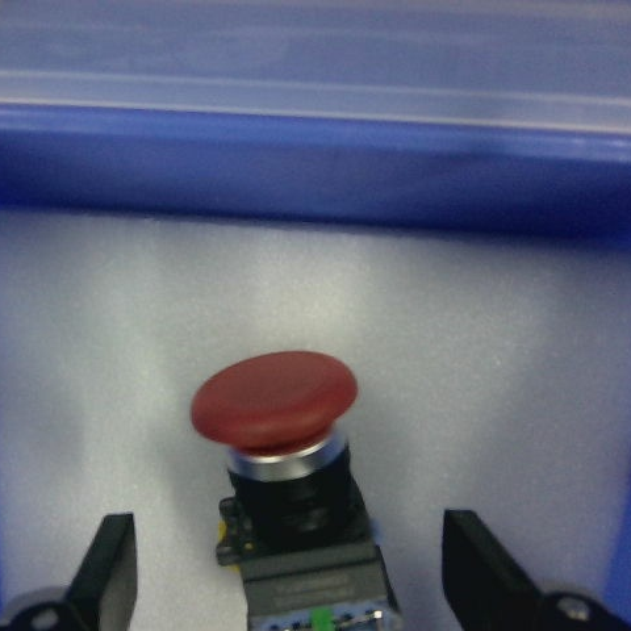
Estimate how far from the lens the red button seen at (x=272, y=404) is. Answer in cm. I'd estimate 14.7cm.
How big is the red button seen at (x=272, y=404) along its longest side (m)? 0.042m end to end.
